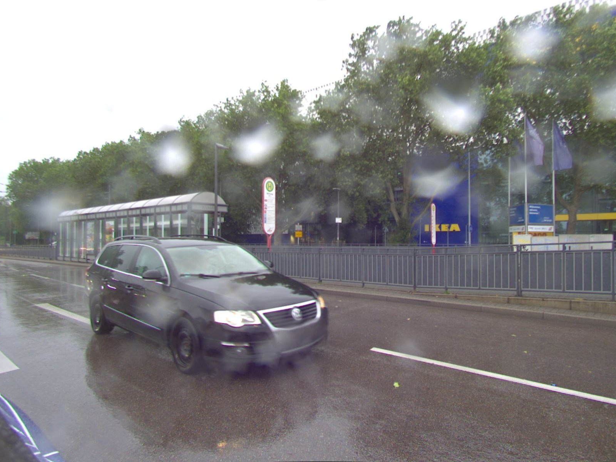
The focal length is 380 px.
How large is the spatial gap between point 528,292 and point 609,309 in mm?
1337

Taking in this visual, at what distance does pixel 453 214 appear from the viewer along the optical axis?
57.6 metres

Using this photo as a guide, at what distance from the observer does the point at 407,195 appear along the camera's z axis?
3561 centimetres

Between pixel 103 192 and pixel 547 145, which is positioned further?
pixel 103 192

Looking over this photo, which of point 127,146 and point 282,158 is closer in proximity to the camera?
point 282,158

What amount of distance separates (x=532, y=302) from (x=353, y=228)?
53.3 meters

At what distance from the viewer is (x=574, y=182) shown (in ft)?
117

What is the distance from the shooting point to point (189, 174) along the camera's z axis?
142 feet

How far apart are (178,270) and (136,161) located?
57.9 m

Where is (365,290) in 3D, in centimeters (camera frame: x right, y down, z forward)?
(137, 137, 911)

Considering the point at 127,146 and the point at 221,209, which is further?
the point at 127,146

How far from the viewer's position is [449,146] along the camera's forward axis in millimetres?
26466

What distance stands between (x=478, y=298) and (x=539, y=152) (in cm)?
2569

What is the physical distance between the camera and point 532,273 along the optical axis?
682 cm

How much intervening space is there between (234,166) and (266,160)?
341 cm

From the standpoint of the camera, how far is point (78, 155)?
63003 millimetres

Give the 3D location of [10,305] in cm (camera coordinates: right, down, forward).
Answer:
(-671, 164, 897)

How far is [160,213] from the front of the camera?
16.7 m

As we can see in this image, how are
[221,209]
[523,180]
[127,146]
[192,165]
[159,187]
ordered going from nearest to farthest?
[221,209]
[523,180]
[192,165]
[159,187]
[127,146]

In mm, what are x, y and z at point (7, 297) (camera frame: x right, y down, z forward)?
(-7810, 1687, 10364)

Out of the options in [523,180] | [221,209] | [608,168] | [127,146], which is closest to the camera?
[221,209]

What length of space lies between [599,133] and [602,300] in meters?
27.4

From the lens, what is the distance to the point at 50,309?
8438 millimetres
